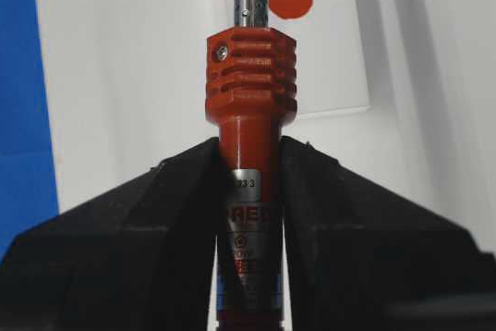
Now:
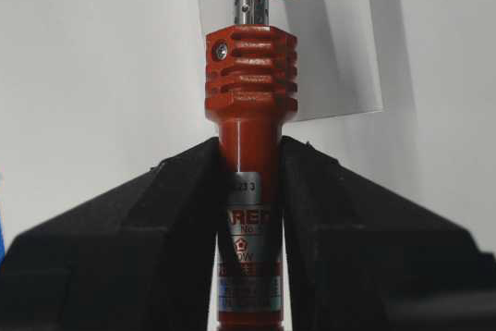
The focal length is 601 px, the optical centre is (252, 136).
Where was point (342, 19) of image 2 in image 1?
[337, 37]
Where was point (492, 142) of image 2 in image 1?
[459, 140]
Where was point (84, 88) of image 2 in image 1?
[131, 91]
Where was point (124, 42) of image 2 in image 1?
[165, 56]
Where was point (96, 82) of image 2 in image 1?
[141, 87]
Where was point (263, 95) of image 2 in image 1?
moved
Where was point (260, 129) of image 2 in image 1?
moved
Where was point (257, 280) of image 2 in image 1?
moved
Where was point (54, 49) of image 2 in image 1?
[109, 61]
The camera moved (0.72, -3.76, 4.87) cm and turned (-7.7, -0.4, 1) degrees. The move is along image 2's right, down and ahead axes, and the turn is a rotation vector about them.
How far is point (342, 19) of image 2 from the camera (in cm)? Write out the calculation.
In image 1: (337, 37)
Lens distortion: small
With the camera's turn undone = (337, 37) rotated by (7.7, 0.4, -1) degrees = (342, -50)
Parallax in y = -50 - 19 = -69 px
Pixels from centre = -50 - 136 = -186 px
Depth = (focal length · move down - pixels from centre · move ahead) / parallax = (601 · (-3.76) - (-186) · 4.87) / (-69) = (-2259.76 - (-905.82)) / (-69) = -1353.94 / (-69) = 19.6 cm
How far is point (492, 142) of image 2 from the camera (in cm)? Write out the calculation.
In image 1: (459, 140)
Lens distortion: small
With the camera's turn undone = (459, 140) rotated by (7.7, 0.4, -1) degrees = (465, 55)
Parallax in y = 55 - 142 = -87 px
Pixels from centre = 55 - 136 = -81 px
Depth = (focal length · move down - pixels from centre · move ahead) / parallax = (601 · (-3.76) - (-81) · 4.87) / (-87) = (-2259.76 - (-394.47)) / (-87) = -1865.29 / (-87) = 21.4 cm
